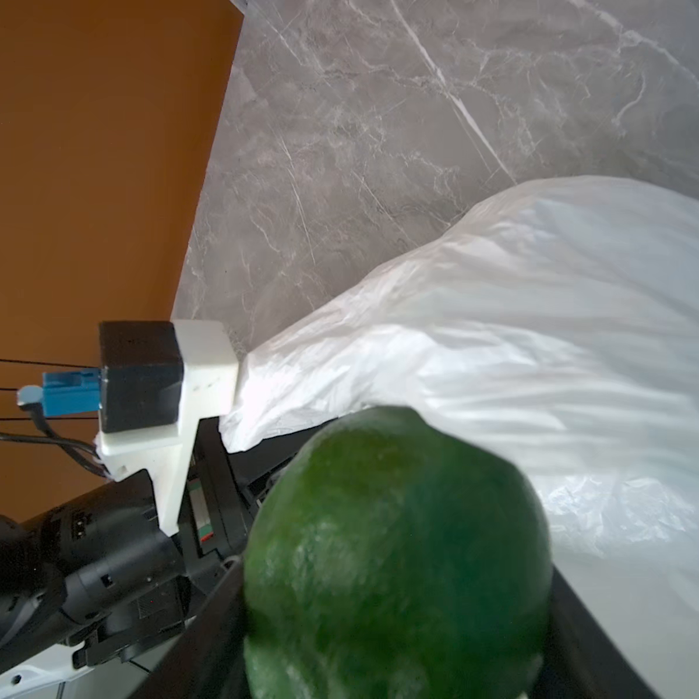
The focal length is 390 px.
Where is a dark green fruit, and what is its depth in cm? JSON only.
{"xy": [396, 544], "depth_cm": 6.7}
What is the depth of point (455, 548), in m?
0.07
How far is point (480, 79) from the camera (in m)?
0.39
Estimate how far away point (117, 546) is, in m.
0.20
